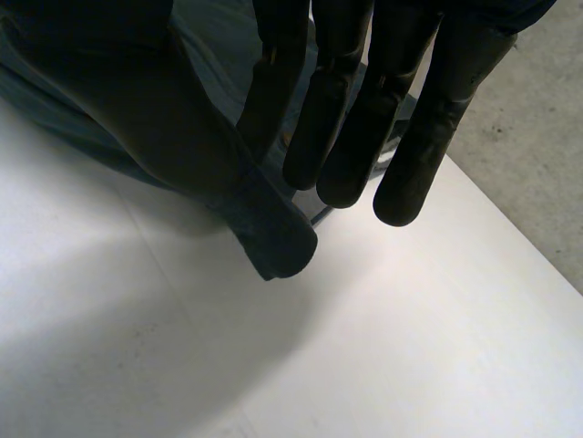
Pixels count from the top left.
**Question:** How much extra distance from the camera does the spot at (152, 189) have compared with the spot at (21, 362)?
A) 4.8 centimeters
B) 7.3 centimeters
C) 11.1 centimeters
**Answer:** B

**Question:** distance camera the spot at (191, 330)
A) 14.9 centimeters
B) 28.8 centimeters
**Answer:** A

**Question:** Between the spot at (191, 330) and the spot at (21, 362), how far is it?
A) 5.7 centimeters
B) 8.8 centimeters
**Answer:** A

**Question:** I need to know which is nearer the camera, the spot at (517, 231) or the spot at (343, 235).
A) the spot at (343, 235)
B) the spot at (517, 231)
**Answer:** A

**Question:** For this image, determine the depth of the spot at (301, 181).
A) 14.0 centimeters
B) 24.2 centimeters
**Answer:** A

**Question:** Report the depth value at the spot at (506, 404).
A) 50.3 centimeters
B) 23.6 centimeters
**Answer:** B

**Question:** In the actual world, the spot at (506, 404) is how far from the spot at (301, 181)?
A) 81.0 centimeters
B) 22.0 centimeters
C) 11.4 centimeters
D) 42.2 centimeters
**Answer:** B

